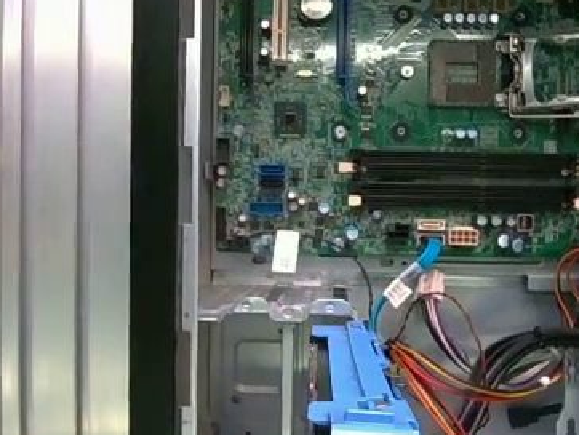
Between pixel (130, 304) and pixel (232, 147), the nearer to the camera turns out to be pixel (130, 304).
Pixel (248, 152) has a depth from the camera of 16.1 inches.
Looking through the camera, pixel (259, 293) is about 14.1 inches away.
From the viewpoint of this photo, pixel (381, 165) is 15.8 inches away.
Pixel (547, 24) sits 15.6 inches from the camera.
